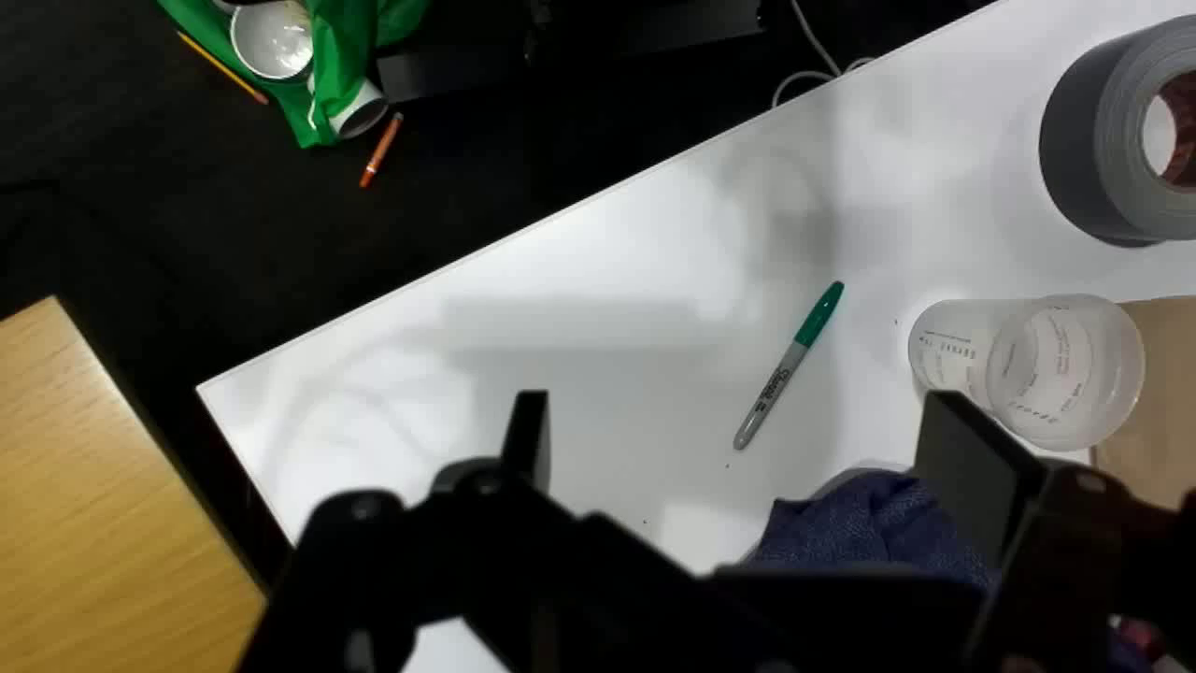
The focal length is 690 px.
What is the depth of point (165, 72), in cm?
107.7
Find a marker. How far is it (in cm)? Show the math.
Location: (787, 369)
Opposite edges: (734, 448), (840, 282)
Span in pixels = √((840 - 734)² + (448 - 282)²) = 197 px
Real span ≈ 13.5 cm
Distance = focal length × real span / span in pixels = 690 × 13.5 / 197 = 47.3 cm
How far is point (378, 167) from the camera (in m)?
1.137
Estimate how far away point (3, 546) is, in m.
0.429
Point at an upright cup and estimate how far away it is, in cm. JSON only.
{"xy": [1026, 369], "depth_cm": 45.8}
